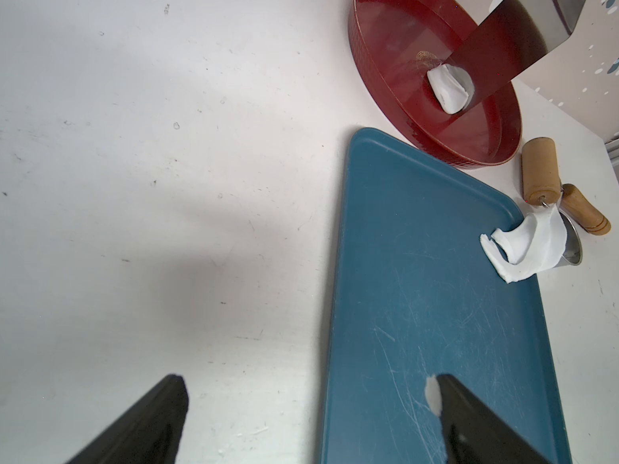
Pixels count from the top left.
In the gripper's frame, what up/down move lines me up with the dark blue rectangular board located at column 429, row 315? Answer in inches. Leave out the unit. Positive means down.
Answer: 3.3
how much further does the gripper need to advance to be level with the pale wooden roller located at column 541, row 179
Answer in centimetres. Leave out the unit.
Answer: 29.7
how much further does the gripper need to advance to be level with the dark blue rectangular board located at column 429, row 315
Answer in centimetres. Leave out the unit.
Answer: 12.2
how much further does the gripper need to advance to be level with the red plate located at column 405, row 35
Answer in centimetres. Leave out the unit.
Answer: 39.7
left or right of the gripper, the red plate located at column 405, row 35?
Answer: right
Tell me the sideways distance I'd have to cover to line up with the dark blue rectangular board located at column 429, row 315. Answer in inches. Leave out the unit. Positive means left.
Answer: -4.2
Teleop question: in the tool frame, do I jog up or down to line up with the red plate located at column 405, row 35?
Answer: up
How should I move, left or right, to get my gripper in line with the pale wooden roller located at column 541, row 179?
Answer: right
